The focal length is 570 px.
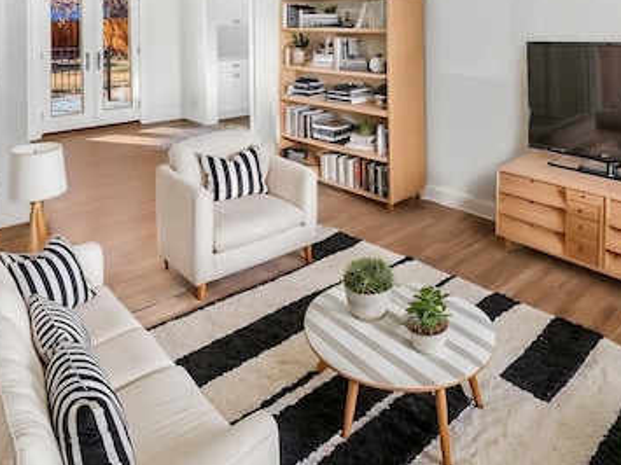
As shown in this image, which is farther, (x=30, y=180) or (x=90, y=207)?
(x=90, y=207)

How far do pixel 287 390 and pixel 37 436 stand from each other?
136cm

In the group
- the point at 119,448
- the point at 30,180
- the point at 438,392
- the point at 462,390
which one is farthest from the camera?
the point at 30,180

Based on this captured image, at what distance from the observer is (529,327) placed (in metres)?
2.86

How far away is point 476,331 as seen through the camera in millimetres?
2214

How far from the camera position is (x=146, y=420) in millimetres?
1766

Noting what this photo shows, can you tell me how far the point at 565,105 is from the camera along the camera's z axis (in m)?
3.51

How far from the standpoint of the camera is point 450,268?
359cm

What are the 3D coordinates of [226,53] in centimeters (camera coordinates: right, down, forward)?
(-123, -268, 839)

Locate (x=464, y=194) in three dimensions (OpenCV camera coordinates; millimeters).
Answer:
(1256, -314, 4565)

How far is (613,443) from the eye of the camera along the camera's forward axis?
2096 millimetres

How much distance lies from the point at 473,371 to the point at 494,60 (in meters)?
2.83

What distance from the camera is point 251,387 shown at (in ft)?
8.19

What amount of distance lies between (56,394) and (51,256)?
3.56 feet

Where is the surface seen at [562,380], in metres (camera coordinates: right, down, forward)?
(1.08, 0.62, 2.45)

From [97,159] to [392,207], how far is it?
359 centimetres

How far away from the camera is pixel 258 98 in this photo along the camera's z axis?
6.72m

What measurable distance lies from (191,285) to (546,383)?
78.1 inches

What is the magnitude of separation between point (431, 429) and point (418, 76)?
3121 millimetres

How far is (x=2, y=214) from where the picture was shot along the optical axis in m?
4.56

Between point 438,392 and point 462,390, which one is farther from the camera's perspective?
point 462,390

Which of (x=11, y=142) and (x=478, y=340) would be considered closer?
(x=478, y=340)

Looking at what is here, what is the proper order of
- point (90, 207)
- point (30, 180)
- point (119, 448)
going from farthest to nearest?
1. point (90, 207)
2. point (30, 180)
3. point (119, 448)
